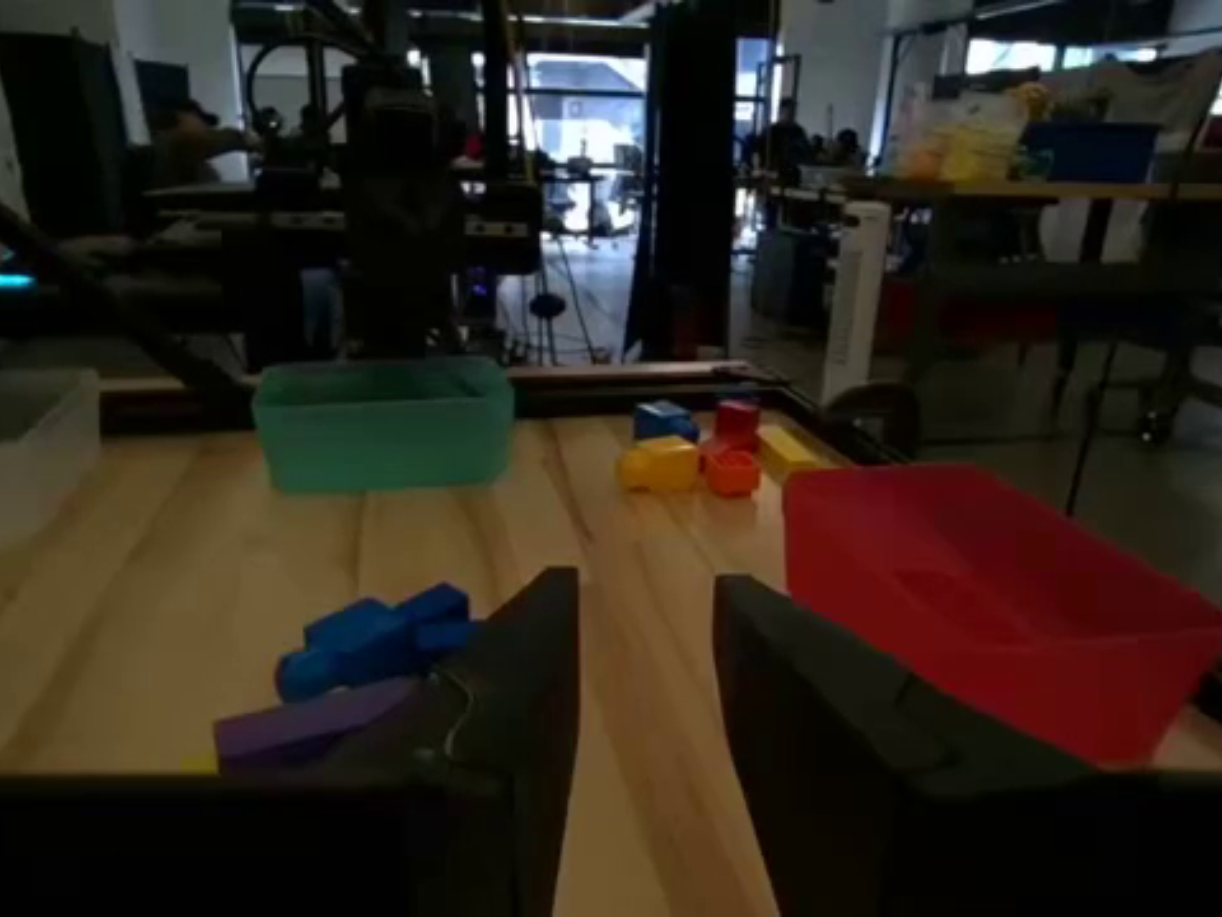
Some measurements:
width across the green bin (inches): 6.8
farther one between the green bin and the blue block seen at column 441, row 602: green bin
